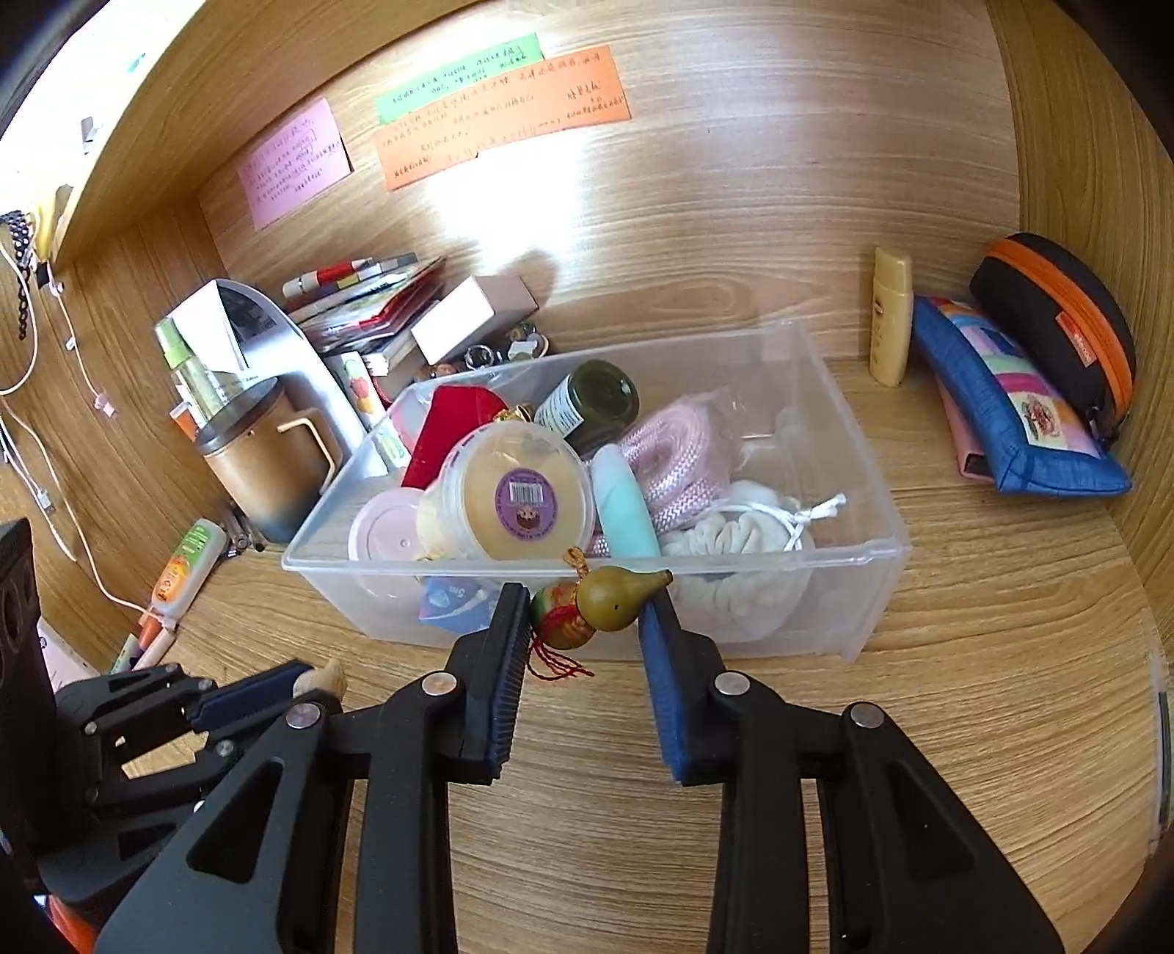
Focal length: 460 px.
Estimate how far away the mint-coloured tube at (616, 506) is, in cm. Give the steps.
Actual span: about 1.9 cm
Edge pixels: (597, 512), (643, 498)
Apparent span = sqrt((643 - 597)^2 + (512 - 498)^2) = 48 px
Distance = focal length * actual span / apparent span = 460 * 1.9 / 48 = 18.2 cm
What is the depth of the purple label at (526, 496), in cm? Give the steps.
Actual span: about 3.0 cm
Edge pixels: (526, 467), (526, 541)
Apparent span = 541 - 467 = 74 px
Distance = focal length * actual span / apparent span = 460 * 3.0 / 74 = 18.6 cm
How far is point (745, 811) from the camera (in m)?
0.048
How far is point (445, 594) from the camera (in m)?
0.171
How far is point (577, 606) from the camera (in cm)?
11.4
